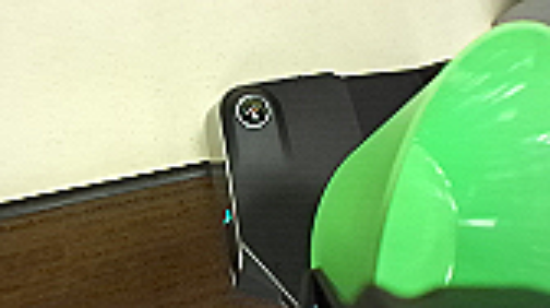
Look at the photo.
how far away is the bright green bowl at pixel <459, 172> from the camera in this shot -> It's about 17.9 cm away.
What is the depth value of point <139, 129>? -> The camera is 70.9 cm from point <139, 129>.
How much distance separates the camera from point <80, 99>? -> Somewhere near 70.6 cm.
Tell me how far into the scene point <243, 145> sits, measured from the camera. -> Its depth is about 47.3 cm.
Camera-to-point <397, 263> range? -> The camera is 16.7 cm from point <397, 263>.
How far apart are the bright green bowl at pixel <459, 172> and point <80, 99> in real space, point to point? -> Just about 79.3 cm.
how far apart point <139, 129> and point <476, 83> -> Roughly 70.2 cm.
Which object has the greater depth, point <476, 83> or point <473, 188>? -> The farther one is point <473, 188>.
